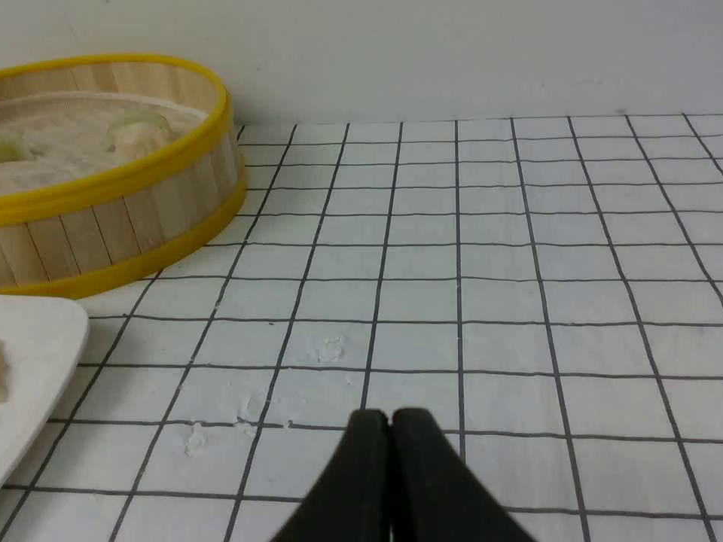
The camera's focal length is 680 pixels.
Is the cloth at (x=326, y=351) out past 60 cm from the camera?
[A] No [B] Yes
A
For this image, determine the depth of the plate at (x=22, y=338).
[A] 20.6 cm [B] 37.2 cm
B
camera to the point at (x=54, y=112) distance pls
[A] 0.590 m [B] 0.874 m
A
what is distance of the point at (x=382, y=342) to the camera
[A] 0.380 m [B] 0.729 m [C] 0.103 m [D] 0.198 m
A
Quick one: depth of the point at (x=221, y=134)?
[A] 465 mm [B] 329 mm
A
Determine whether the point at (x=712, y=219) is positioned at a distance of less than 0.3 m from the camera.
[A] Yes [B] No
B
